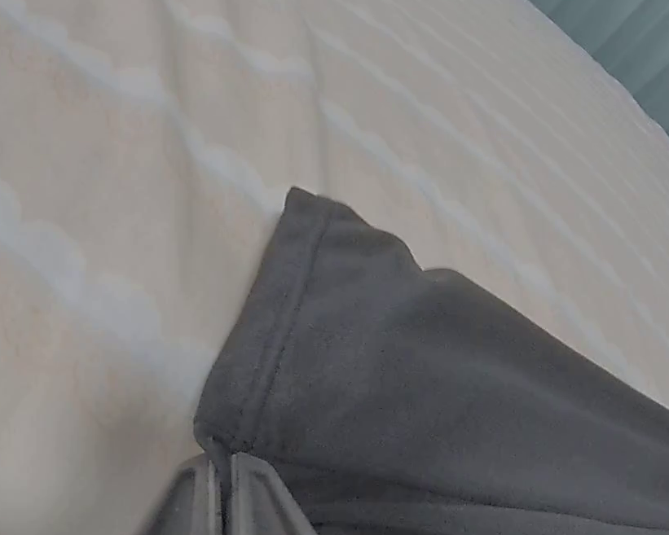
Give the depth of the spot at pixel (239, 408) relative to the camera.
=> 4.1 inches
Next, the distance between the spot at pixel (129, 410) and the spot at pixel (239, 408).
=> 1.1 inches
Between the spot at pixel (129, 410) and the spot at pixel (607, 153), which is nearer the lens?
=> The spot at pixel (129, 410)
